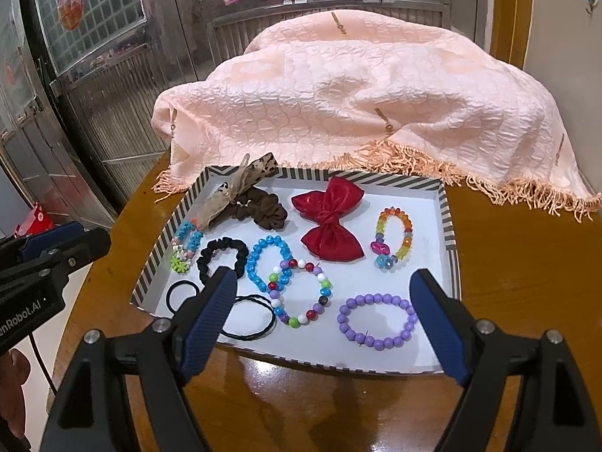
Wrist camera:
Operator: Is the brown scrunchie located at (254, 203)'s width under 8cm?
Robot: yes
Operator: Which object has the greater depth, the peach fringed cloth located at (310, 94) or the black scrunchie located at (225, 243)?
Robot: the peach fringed cloth
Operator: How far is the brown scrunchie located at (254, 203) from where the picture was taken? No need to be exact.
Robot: about 31cm
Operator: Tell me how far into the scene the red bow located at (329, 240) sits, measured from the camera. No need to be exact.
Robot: about 28cm
